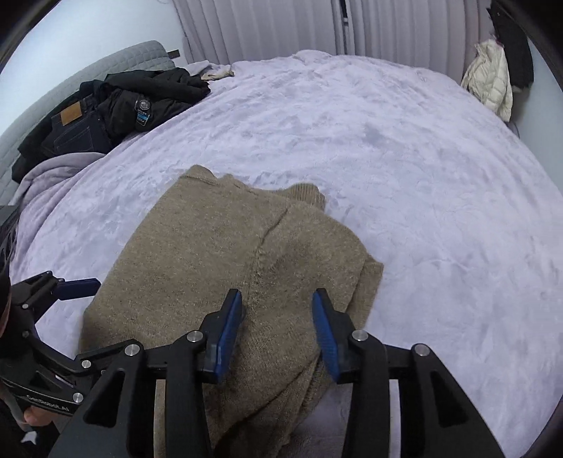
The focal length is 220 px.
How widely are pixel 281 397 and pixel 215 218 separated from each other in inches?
5.66

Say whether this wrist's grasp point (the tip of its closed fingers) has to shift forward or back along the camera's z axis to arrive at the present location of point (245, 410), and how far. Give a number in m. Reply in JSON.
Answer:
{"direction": "back", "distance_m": 0.040}

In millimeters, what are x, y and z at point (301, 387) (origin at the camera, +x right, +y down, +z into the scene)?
(14, 81, 99)

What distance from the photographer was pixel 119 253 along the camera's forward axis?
0.230m

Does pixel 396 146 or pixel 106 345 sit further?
pixel 396 146

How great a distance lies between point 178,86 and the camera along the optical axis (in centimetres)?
48.9

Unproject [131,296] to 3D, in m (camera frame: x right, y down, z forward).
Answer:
(-0.112, 0.043, 0.136)

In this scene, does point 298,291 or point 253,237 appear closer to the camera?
point 298,291

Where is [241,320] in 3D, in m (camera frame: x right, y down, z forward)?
(-0.020, 0.047, 0.120)

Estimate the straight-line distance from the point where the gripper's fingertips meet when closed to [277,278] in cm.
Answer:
1.5

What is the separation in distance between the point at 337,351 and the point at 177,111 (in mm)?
695

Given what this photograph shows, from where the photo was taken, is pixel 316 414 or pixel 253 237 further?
pixel 253 237

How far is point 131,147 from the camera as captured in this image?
47.6 centimetres

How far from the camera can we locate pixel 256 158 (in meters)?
0.287

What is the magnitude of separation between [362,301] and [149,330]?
0.149m

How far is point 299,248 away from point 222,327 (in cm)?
8.2

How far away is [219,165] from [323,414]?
312mm

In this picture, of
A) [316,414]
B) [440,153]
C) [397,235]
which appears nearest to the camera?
[316,414]

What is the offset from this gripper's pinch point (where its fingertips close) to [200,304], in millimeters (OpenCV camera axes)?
(-51, 6, 2)

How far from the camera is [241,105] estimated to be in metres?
0.430

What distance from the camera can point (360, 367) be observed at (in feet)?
0.198

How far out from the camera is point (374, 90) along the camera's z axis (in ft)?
1.310

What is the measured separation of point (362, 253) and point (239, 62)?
145.3 cm

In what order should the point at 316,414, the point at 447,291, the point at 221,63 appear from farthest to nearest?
1. the point at 221,63
2. the point at 447,291
3. the point at 316,414

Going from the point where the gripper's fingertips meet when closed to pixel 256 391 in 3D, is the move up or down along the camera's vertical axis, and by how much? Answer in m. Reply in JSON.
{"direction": "down", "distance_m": 0.044}

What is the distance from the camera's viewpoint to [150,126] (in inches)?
19.68

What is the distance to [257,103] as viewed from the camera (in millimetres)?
428
